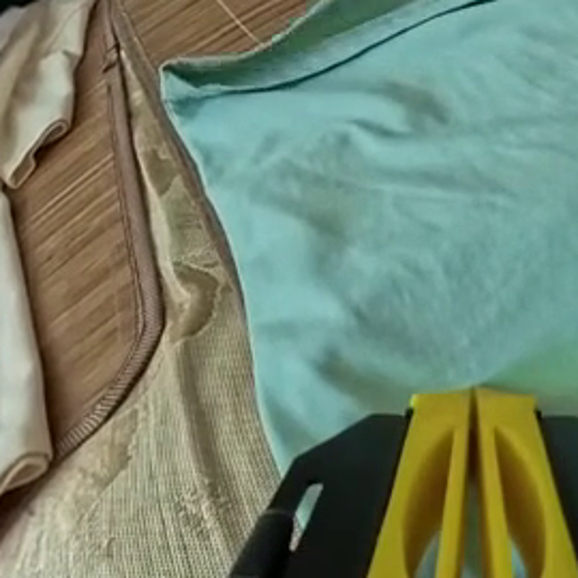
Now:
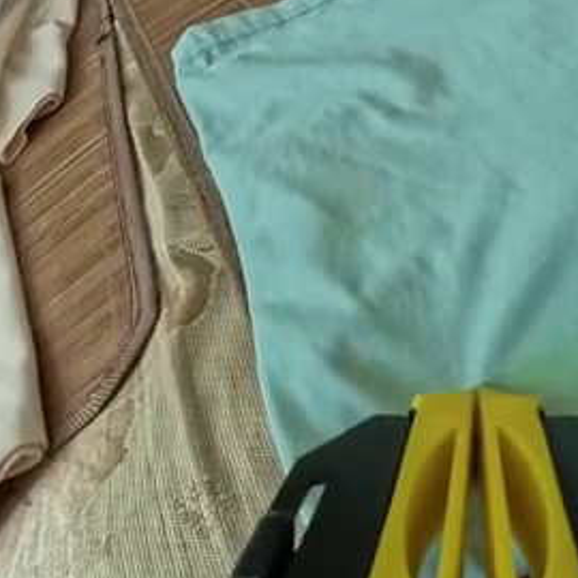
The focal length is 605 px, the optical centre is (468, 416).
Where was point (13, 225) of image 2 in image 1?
[21, 247]
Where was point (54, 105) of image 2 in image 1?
[62, 131]
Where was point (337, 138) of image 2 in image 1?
[331, 163]
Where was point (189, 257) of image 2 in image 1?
[194, 273]
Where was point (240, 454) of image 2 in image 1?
[241, 458]
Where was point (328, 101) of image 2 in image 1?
[322, 129]
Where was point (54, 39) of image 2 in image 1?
[62, 68]
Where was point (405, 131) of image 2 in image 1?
[397, 152]
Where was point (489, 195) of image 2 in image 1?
[485, 203]
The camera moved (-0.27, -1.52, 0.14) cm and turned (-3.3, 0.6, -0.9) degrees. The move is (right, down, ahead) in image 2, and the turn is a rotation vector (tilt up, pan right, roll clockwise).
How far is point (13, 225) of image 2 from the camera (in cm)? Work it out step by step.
In image 1: (21, 247)
Lens distortion: too large to triangulate
Estimated depth ≈ 42.8 cm
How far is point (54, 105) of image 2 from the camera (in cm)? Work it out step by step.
In image 1: (62, 131)
Lens distortion: too large to triangulate
Estimated depth ≈ 47.5 cm
